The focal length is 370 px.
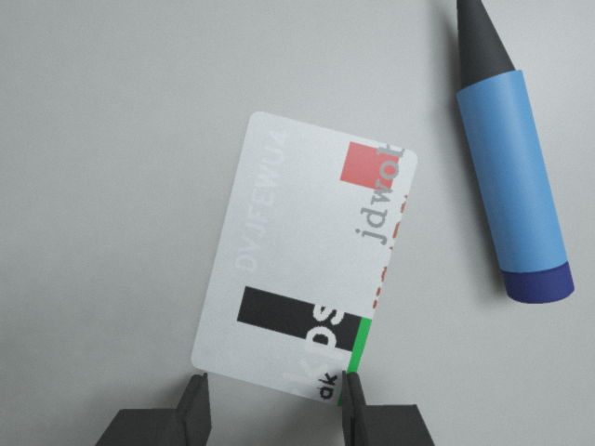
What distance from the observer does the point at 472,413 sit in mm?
122

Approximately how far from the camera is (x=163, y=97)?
0.386 feet

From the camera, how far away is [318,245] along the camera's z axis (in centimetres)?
11.9

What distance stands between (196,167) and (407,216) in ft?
0.226

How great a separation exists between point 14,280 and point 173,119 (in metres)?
0.076

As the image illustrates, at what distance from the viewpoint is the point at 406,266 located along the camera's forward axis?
119 millimetres

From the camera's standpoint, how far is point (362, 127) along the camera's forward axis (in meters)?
0.116

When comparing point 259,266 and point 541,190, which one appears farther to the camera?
point 259,266

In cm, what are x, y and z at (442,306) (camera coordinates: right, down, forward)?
(4.7, 2.7, 12.0)

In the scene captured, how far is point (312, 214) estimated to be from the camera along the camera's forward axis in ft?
0.387

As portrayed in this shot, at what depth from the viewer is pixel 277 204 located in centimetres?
11.8

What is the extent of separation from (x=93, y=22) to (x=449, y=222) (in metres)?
0.128

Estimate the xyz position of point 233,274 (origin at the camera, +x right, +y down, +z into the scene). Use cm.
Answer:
(-2.1, 1.7, 12.0)

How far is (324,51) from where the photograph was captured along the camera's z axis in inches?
4.53

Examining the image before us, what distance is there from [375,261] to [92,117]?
10.1 centimetres
